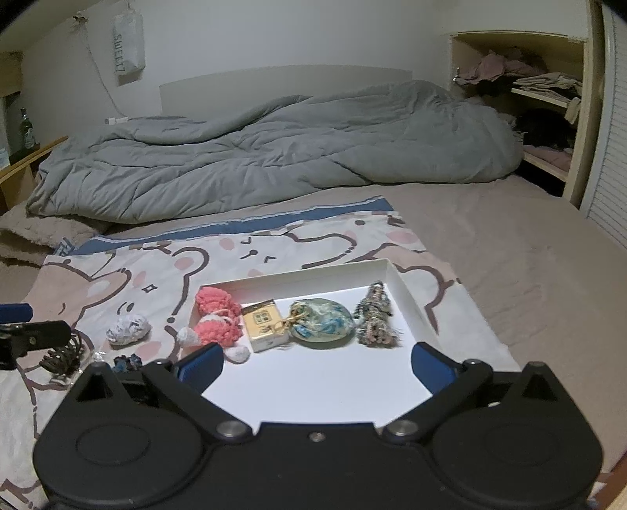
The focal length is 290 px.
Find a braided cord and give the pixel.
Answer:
(375, 314)

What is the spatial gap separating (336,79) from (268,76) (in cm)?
29.9

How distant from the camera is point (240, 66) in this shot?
3.239 ft

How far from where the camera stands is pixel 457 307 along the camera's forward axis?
1.347 feet

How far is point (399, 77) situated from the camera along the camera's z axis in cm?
111.7

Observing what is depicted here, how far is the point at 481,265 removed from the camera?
21.08 inches

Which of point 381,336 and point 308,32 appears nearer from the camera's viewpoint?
point 381,336

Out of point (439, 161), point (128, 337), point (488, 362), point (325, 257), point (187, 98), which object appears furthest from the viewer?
point (187, 98)

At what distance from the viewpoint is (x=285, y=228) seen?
0.652m

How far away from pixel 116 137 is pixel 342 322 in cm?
105.4

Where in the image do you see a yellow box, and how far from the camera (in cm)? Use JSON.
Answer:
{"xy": [263, 324], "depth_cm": 39.6}

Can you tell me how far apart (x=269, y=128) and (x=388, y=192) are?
49.6 centimetres

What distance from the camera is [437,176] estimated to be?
85.3cm

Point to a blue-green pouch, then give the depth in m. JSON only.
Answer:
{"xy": [325, 322], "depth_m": 0.375}

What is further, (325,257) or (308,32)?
(308,32)

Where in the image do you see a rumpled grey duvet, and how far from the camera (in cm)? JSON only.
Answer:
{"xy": [274, 157], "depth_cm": 80.8}

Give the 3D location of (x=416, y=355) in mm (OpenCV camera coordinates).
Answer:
(43, 37, 123)

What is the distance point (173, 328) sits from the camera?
425 millimetres

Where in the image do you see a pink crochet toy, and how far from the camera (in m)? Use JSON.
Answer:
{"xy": [218, 318], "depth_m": 0.387}

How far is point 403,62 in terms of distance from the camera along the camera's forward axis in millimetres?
1083

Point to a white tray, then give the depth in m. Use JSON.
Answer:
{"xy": [314, 273], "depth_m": 0.466}

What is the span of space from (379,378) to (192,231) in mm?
562

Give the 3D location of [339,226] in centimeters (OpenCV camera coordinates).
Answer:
(4.3, -10.1, 63.5)
